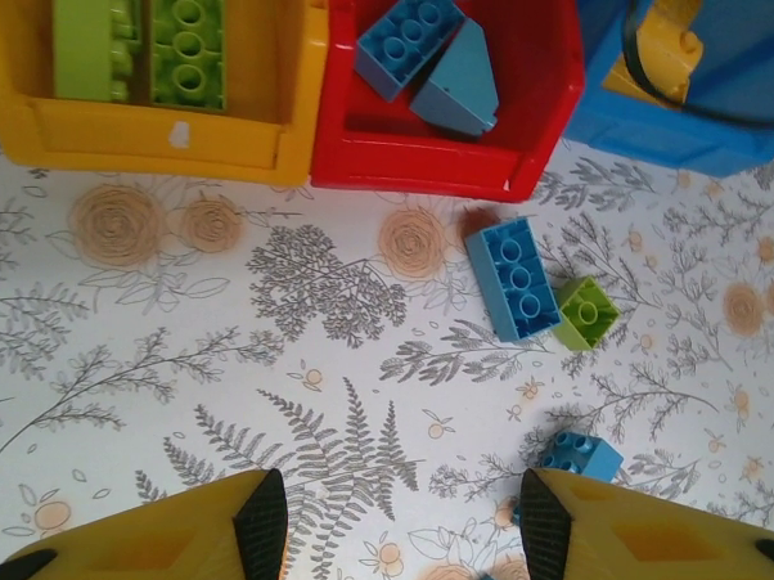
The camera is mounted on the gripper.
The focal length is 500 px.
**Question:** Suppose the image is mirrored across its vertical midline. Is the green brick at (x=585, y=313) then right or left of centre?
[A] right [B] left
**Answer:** B

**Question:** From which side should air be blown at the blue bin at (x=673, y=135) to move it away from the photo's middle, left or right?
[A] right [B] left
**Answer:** B

